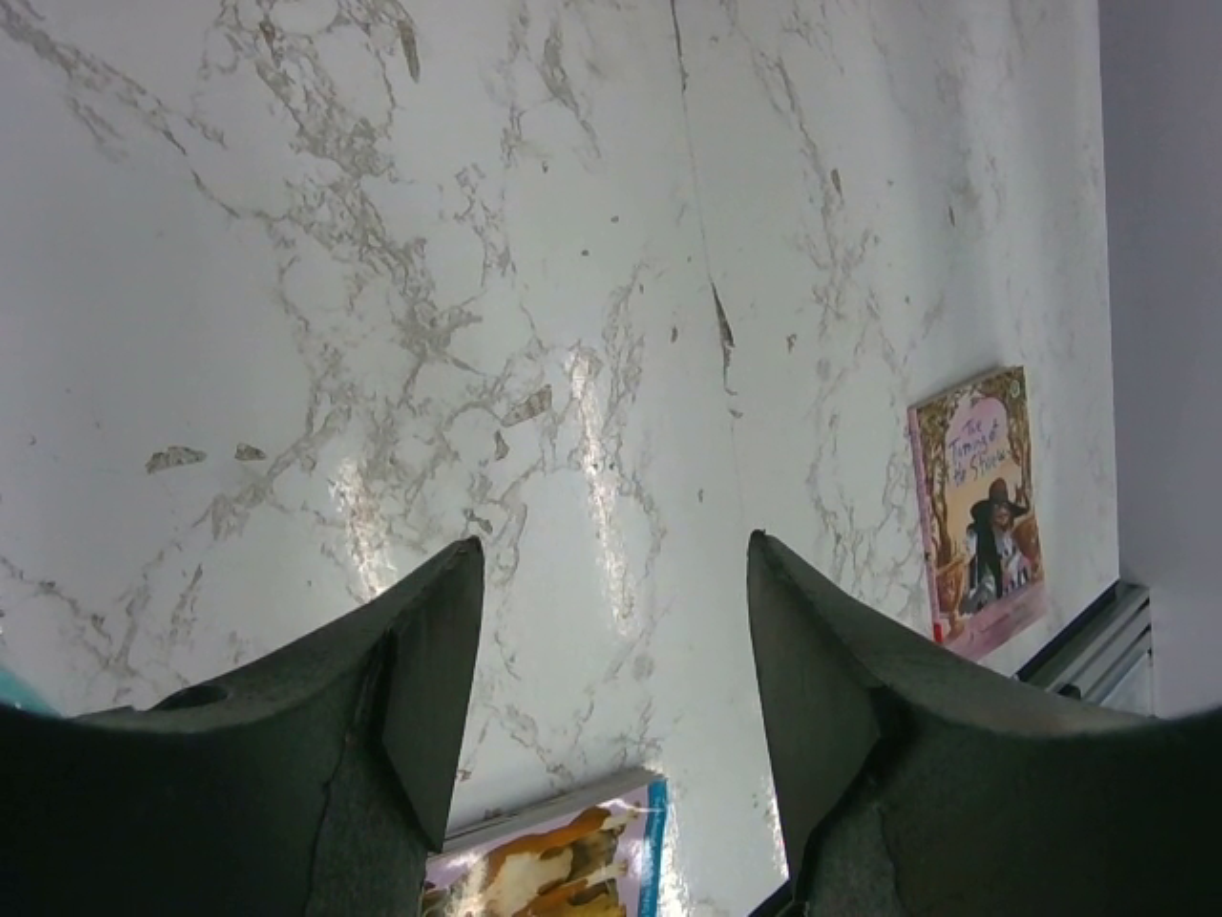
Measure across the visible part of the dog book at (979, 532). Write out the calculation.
Real span ~ 19.6 cm
Opposite edges: (966, 385), (990, 649)
Span in the image = sqrt((990 - 966)**2 + (649 - 385)**2) = 265 px
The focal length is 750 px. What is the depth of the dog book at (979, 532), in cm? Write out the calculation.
Distance = focal length * real span / span in the image = 750 * 19.6 / 265 = 55.5 cm
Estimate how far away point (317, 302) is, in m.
0.251
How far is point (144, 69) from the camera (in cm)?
21.7
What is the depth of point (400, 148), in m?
0.265
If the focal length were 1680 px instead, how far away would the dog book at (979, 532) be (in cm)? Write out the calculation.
Distance = focal length * real span / span in the image = 1680 * 19.6 / 265 = 124.3 cm
